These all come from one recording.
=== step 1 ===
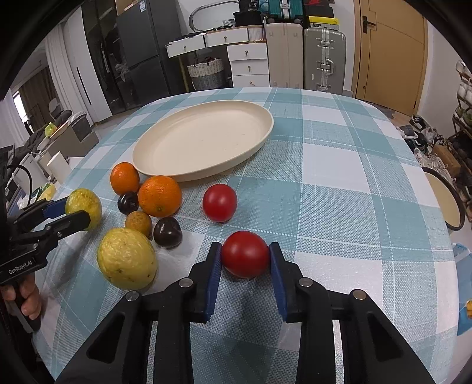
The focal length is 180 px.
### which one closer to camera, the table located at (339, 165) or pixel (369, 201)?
pixel (369, 201)

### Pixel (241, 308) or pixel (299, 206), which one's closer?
pixel (241, 308)

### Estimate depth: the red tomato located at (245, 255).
4in

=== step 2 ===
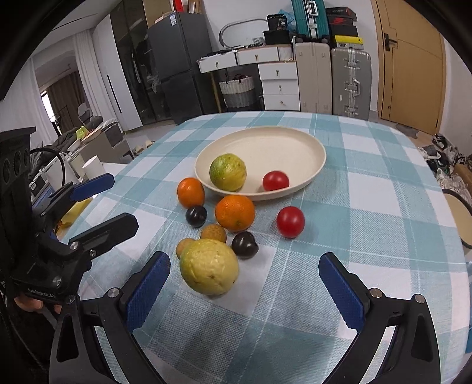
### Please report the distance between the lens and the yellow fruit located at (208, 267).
5in

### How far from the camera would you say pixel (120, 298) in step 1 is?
5in

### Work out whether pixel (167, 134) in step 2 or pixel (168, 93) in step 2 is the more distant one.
pixel (168, 93) in step 2

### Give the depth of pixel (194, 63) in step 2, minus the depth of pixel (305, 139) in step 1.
48in

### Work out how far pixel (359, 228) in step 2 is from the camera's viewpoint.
7in

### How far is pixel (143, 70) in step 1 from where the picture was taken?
53in

